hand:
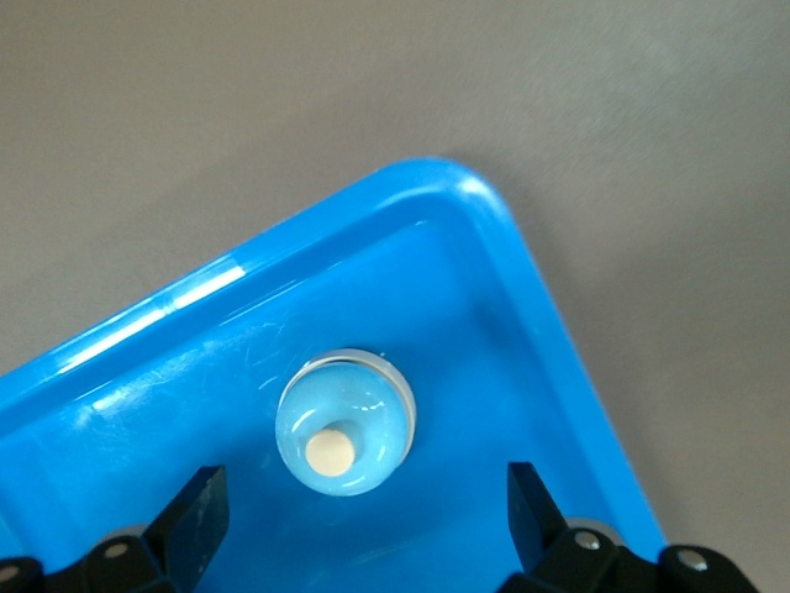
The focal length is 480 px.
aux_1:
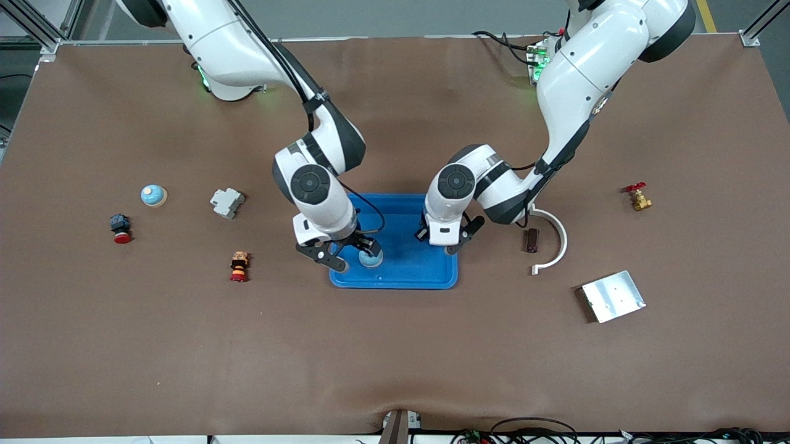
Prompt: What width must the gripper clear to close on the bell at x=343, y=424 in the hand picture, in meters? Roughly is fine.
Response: 0.06 metres.

